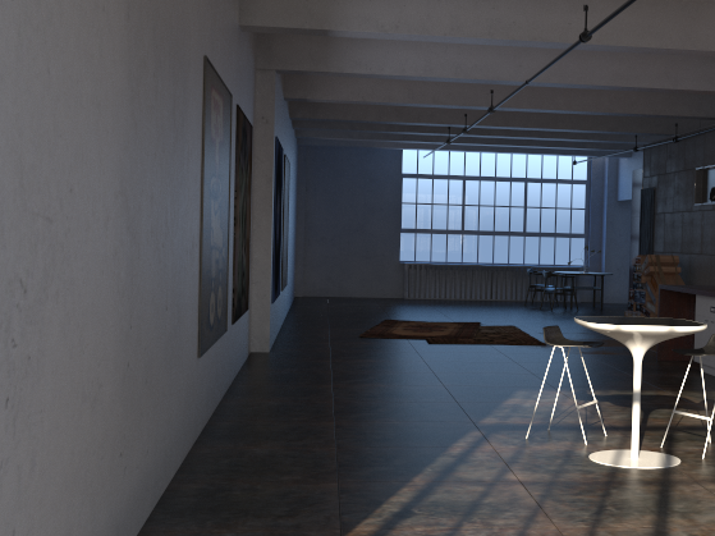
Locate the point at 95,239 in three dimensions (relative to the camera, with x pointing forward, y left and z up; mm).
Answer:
(4434, 982, 106)

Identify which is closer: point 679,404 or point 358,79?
point 679,404

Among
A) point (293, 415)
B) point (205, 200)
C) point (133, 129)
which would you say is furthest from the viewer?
point (293, 415)

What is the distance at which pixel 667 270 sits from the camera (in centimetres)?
1774

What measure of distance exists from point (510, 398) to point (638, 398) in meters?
2.97

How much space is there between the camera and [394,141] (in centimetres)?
2378

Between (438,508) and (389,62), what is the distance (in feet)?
28.9

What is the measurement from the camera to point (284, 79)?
1692 centimetres

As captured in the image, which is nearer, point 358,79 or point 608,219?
point 358,79

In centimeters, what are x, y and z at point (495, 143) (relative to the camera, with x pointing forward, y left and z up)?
(2368, -290, 261)

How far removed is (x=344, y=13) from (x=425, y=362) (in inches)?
170

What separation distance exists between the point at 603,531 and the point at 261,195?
359 inches

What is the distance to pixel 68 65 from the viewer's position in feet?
12.9

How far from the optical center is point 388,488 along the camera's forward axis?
665 cm

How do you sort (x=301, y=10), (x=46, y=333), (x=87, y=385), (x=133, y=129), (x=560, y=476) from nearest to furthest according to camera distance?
(x=46, y=333) → (x=87, y=385) → (x=133, y=129) → (x=560, y=476) → (x=301, y=10)

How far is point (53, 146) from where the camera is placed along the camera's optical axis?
12.2 ft

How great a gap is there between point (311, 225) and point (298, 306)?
4199 mm

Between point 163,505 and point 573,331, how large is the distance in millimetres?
12858

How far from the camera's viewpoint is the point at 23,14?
11.0ft

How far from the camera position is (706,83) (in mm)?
14184

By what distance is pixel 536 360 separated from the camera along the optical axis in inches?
544

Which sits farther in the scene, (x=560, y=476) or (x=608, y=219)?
(x=608, y=219)

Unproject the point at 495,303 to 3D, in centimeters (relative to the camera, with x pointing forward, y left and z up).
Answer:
(2581, -317, -82)
